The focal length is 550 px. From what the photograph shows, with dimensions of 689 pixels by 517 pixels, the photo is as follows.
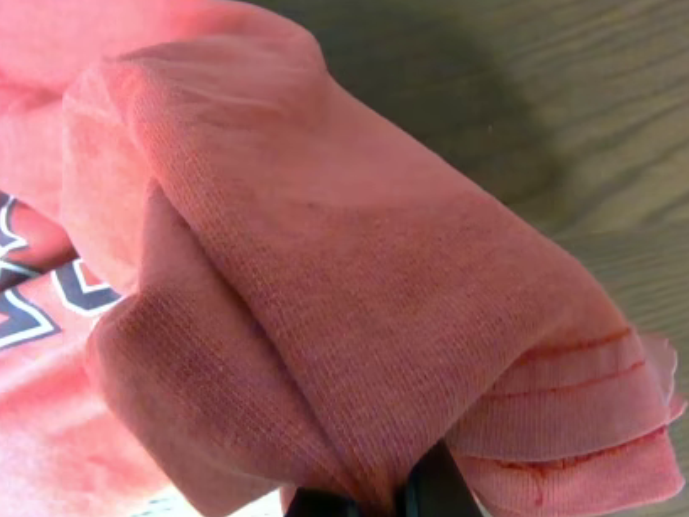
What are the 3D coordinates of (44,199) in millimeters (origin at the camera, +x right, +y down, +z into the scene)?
(-129, -25, 244)

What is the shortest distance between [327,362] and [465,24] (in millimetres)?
234

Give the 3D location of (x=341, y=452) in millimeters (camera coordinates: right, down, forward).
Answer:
(0, 28, 78)

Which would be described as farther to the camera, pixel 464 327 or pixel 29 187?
pixel 29 187

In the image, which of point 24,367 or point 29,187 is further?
point 29,187

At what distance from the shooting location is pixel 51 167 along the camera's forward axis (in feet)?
0.808

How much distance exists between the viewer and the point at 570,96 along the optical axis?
26.5 centimetres

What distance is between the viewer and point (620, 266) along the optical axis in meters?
0.261

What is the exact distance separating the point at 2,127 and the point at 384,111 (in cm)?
17.3

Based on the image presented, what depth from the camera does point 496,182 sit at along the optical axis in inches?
10.39

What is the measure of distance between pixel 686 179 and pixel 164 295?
268 mm

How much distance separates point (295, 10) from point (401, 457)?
0.245 m

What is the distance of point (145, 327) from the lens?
0.088 meters

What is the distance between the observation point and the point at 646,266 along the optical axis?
10.28 inches

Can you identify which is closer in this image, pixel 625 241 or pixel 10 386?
pixel 10 386

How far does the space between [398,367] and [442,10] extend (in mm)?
232

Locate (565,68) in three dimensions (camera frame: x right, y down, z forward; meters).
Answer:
(0.110, -0.095, 0.266)

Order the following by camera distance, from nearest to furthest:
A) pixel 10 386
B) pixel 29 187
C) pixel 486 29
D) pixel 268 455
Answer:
pixel 268 455
pixel 10 386
pixel 29 187
pixel 486 29

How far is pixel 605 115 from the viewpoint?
0.264 m

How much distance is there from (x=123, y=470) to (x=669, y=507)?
0.255m

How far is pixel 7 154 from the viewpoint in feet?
0.821

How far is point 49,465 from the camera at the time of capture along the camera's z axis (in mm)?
226

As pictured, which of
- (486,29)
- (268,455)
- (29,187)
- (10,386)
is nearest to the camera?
(268,455)
